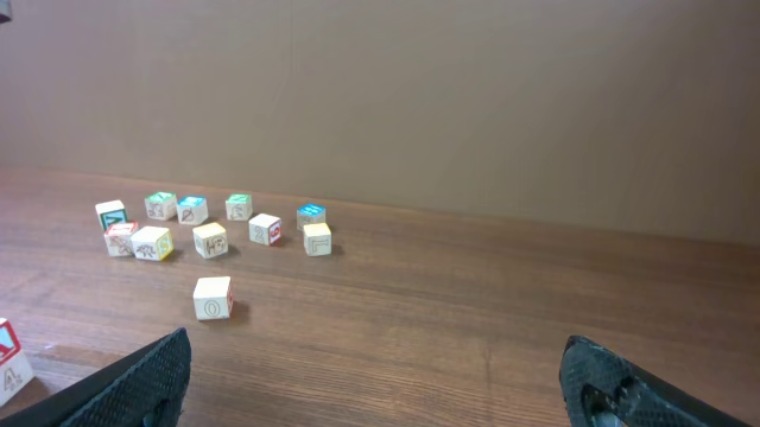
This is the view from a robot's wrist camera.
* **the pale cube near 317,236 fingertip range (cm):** 39.3
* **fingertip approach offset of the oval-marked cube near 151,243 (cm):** 31.7
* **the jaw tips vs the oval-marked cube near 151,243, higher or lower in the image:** lower
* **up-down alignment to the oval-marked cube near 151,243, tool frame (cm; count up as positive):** -14.7
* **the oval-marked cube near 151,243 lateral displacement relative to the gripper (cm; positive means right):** -26.4
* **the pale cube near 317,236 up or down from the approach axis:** down
